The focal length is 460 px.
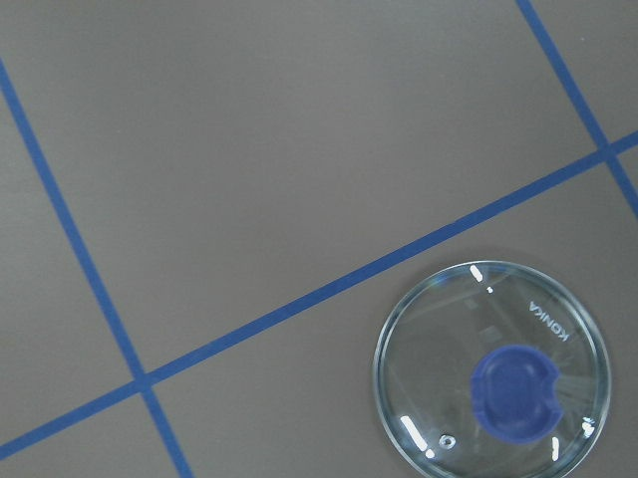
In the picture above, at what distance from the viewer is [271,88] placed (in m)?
0.366

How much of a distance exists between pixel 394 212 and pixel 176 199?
170 mm

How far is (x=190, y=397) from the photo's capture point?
355mm

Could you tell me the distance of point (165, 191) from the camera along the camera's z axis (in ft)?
1.194

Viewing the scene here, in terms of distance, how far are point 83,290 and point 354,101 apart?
25.9cm

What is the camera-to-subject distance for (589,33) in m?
0.363

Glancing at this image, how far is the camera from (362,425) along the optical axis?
350mm

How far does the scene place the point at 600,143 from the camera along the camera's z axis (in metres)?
0.359

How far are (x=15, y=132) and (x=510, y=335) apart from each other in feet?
1.378

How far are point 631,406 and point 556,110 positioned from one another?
23.4 centimetres

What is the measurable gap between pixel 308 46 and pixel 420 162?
0.421 feet

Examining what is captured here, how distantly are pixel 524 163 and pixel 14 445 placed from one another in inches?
17.76

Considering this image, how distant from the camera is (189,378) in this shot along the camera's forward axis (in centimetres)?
35.5

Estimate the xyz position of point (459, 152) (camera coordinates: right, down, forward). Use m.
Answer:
(0.109, -0.069, 0.361)

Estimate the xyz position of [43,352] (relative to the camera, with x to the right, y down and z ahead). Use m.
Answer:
(-0.214, 0.087, 0.359)

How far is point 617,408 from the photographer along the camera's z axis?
34.7cm

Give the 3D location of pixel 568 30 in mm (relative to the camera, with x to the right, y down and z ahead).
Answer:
(197, -166, 364)

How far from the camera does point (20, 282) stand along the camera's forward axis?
362 millimetres
